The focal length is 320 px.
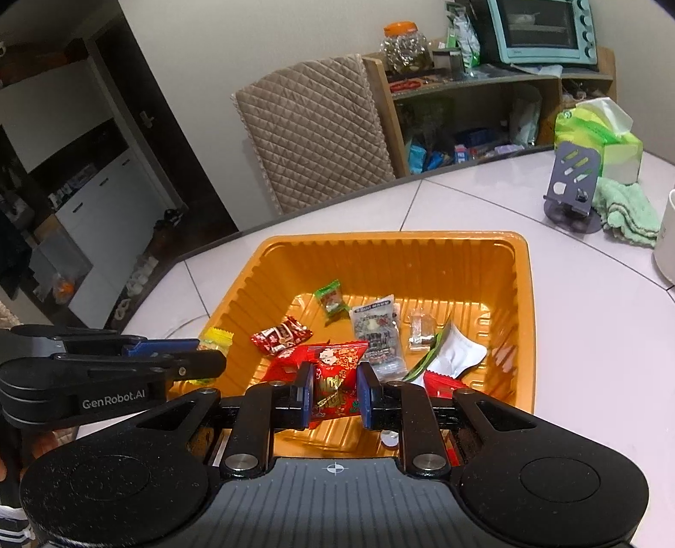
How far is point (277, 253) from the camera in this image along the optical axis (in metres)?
0.356

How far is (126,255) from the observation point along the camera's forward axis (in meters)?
2.157

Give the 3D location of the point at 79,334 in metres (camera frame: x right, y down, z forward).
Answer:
(-0.174, 0.038, 0.160)

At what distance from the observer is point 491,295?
0.273 meters

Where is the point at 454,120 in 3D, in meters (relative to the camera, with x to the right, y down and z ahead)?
(0.483, -0.643, 1.155)

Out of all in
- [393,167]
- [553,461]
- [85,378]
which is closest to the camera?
[553,461]

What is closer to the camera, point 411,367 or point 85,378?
point 85,378

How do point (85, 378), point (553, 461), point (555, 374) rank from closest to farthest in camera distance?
point (553, 461) < point (85, 378) < point (555, 374)

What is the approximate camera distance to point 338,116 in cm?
94.6

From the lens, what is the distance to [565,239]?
1.013 ft

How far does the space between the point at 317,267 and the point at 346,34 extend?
1048 millimetres

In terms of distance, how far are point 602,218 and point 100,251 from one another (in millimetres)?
2622

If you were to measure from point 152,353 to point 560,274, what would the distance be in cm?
37.9

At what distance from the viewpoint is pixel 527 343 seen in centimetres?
17.5

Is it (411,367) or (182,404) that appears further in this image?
(411,367)

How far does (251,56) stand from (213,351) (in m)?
1.187

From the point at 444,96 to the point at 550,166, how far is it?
2.877ft

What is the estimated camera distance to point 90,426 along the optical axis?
32.1 centimetres

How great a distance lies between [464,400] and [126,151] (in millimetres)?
3211

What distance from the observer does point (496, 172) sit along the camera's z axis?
1.468 feet

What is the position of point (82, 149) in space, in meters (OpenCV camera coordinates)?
(-2.066, -1.061, 1.840)

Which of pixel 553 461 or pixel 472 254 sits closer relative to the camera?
pixel 553 461

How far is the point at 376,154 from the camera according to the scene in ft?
3.353
